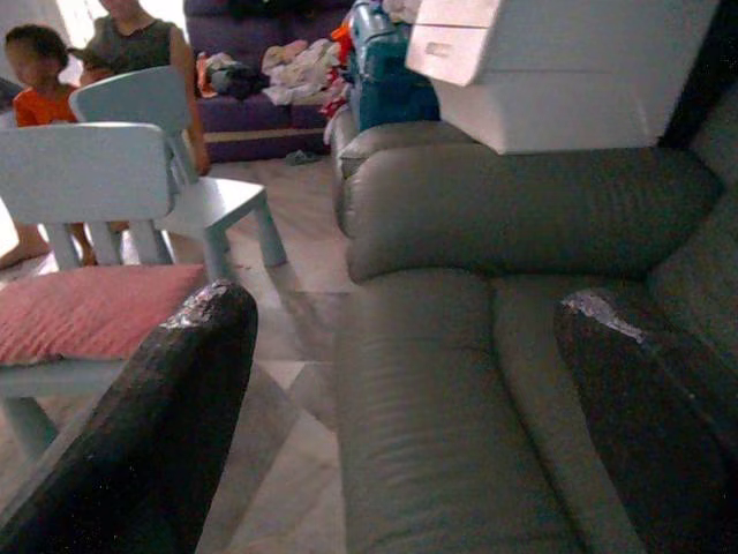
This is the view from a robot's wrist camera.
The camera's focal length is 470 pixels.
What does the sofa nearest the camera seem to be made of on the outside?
Leather or imitation leather
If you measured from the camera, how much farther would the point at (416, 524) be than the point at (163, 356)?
Approx. 14.5 in
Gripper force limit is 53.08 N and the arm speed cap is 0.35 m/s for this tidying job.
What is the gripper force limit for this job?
The gripper force limit is 53.08 N.
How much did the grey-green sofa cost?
The photo can't show what the sofa cost, so I can't tell.
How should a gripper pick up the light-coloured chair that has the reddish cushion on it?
Take the cushion off first, then grip the top of the backrest firmly and lift slowly so the chair doesn't tip.
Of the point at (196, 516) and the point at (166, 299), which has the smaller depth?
The point at (196, 516)
